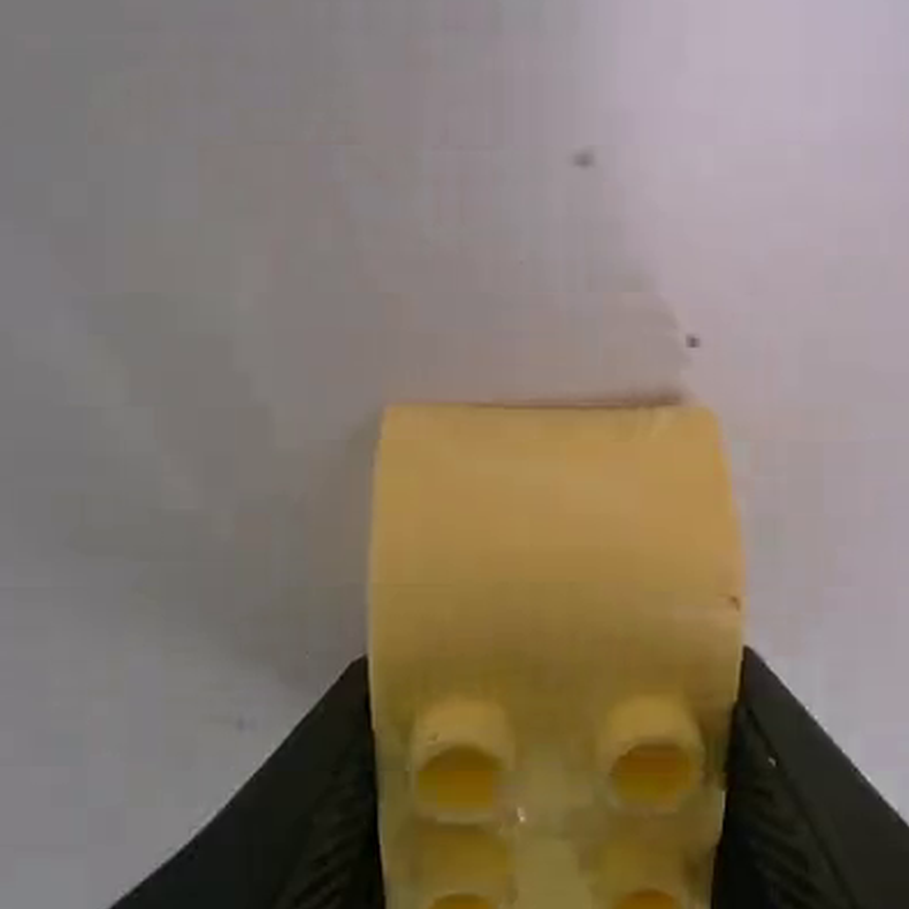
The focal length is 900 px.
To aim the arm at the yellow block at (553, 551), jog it 0mm to the left and 27mm up.
